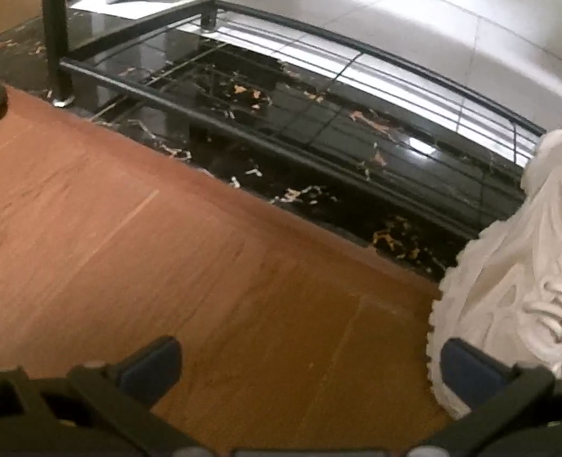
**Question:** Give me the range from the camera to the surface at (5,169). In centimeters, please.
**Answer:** 31.8 centimeters.

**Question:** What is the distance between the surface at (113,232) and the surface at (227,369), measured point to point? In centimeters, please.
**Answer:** 14.1 centimeters.

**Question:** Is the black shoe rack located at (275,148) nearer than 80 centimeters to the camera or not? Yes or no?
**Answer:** Yes.

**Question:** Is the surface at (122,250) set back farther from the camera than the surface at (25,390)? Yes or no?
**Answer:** Yes.

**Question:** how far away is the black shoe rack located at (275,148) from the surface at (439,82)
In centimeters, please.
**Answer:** 31.3 centimeters.

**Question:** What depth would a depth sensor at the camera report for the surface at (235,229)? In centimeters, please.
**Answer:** 31.3 centimeters.

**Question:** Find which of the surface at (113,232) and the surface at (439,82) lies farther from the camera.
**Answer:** The surface at (439,82).

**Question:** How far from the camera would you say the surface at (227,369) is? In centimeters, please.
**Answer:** 23.5 centimeters.

